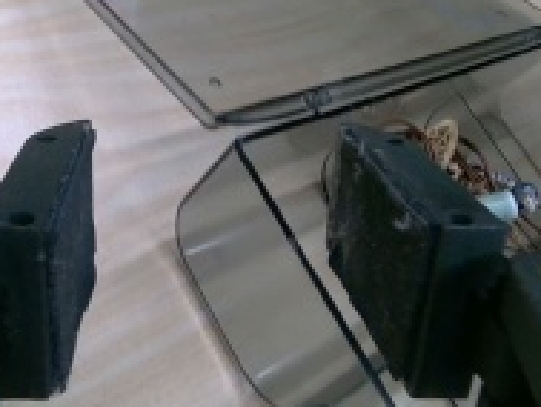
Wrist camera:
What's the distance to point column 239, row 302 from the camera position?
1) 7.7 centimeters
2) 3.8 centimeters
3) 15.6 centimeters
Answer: 3)
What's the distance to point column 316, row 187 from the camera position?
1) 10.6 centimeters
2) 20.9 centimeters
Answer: 2)
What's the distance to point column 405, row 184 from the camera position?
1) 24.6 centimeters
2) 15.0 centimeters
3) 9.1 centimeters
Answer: 3)
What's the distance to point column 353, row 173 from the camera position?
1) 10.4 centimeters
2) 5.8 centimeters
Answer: 1)
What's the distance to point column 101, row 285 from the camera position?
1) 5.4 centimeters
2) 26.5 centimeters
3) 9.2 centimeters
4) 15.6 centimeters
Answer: 4)
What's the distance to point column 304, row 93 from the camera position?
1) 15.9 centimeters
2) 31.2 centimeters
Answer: 1)
